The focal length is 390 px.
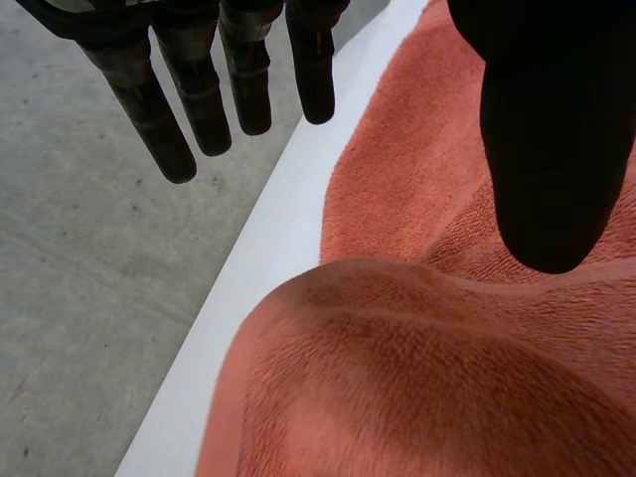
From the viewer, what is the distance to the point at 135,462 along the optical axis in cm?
44.1

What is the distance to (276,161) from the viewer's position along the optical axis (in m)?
0.717

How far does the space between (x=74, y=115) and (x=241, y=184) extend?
0.255 m

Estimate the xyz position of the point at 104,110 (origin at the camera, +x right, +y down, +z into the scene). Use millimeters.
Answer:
(-306, -187, 552)

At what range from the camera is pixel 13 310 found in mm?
447

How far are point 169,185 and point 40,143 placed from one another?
6.53 inches

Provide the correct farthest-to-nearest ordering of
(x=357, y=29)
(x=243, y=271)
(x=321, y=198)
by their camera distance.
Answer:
(x=357, y=29), (x=243, y=271), (x=321, y=198)

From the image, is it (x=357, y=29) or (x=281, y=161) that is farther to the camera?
(x=357, y=29)

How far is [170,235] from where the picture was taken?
0.573m

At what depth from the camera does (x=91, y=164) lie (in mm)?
528

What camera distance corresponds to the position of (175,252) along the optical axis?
1.877ft

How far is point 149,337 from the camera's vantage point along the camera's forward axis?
527 millimetres

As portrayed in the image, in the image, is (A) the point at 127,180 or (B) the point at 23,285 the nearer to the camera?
(B) the point at 23,285

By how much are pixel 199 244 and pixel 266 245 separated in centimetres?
15.3

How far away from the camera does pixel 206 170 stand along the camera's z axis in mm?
629

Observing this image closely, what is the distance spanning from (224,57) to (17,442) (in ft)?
2.069

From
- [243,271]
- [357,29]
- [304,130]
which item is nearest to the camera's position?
[243,271]

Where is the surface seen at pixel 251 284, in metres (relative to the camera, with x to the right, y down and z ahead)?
(-0.079, 0.051, 0.461)

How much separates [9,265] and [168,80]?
0.351 m

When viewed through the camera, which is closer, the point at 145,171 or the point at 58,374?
the point at 58,374

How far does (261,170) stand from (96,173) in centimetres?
26.2

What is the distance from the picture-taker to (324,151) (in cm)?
52.5

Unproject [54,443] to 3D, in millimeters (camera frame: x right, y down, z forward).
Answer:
(-304, 232, 444)
